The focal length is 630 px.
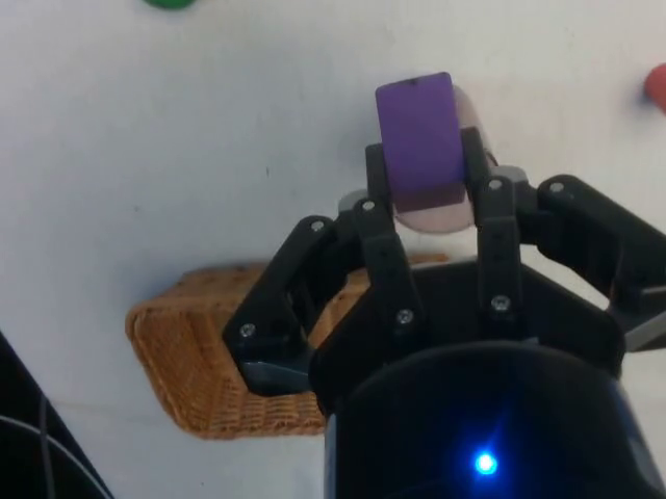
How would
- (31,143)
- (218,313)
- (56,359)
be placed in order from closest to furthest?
(31,143) < (218,313) < (56,359)

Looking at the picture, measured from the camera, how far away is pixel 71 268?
54.7 centimetres

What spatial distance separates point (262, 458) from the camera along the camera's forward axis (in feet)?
2.376

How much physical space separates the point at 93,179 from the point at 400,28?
0.836 ft

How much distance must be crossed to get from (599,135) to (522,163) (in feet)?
0.178

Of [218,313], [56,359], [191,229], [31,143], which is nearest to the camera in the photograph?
[31,143]

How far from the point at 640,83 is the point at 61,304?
498mm

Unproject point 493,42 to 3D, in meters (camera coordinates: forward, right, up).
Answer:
(0.409, 0.102, 0.140)

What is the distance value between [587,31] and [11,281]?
0.495m

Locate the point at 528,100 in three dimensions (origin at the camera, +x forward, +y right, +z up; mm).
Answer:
(434, 131, 109)

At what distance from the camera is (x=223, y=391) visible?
0.615m

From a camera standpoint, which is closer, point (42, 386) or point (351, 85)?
point (351, 85)

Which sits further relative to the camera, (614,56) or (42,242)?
(42,242)

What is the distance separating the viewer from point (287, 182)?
482mm

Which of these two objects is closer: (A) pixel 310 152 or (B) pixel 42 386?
(A) pixel 310 152

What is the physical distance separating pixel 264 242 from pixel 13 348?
0.999ft

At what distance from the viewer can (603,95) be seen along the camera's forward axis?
0.429 metres

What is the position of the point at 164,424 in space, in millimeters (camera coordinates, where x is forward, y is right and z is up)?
(688, -184, -178)

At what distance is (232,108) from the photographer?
0.444m

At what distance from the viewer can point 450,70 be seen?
1.383 feet

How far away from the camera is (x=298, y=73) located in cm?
42.6

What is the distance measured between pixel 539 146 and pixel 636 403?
32.8 cm

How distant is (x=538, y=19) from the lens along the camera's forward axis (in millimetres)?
398
